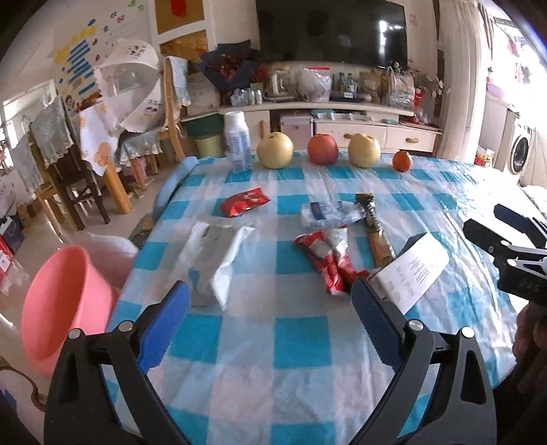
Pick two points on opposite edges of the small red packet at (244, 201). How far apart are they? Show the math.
Real size ≈ 8.1 cm
Edge pixels: (221, 211), (264, 193)
Apparent size = sqrt((264 - 221)^2 + (211 - 193)^2) = 47 px
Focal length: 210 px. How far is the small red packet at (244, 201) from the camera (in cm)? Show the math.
Depth = focal length * real size / apparent size = 210 * 8.1 / 47 = 36.2 cm
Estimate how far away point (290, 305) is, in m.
0.212
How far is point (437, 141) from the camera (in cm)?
128.0
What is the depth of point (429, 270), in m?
0.187
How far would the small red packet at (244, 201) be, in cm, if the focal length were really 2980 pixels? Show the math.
Depth = focal length * real size / apparent size = 2980 * 8.1 / 47 = 513.6 cm
